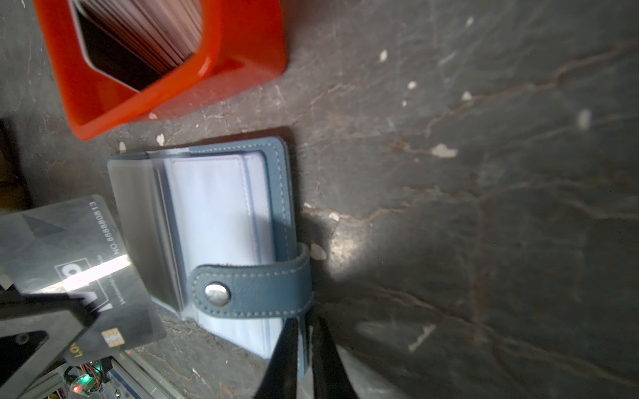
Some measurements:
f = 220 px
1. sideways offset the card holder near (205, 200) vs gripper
Left: 4.7cm.
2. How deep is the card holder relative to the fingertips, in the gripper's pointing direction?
Around 3.5cm.
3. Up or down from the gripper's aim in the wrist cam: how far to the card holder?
Up: 3.9cm.
